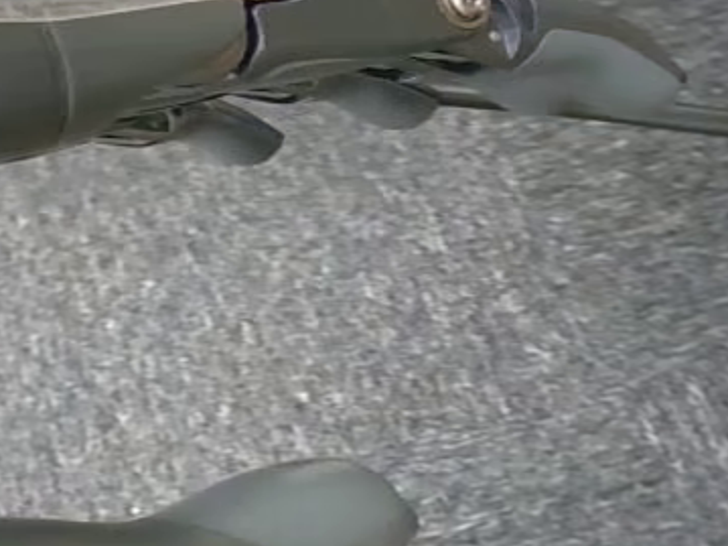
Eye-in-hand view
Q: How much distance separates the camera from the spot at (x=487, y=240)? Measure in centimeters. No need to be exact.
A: Close to 64 cm.
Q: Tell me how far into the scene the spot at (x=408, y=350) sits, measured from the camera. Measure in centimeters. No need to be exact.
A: Estimated at 63 cm.
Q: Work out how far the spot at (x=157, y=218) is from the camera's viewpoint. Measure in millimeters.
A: Roughly 687 mm.
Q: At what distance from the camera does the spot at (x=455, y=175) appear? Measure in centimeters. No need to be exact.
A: Maybe 66 cm.
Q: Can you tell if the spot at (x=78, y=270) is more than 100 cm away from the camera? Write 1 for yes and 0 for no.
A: 0
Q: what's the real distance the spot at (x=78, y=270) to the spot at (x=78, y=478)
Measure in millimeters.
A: Around 159 mm.
